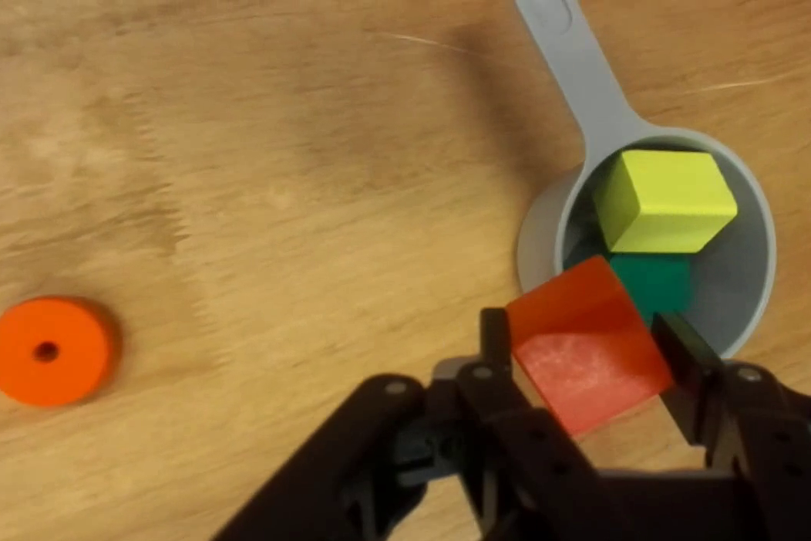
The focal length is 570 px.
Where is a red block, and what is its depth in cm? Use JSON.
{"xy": [589, 347], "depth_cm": 15.8}
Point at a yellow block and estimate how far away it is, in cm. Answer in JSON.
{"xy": [674, 204], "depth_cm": 18.2}
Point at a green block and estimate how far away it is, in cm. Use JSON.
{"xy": [655, 282], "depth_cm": 22.0}
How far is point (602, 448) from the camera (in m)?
0.257
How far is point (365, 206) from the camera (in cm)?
22.3
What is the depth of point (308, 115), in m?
0.215
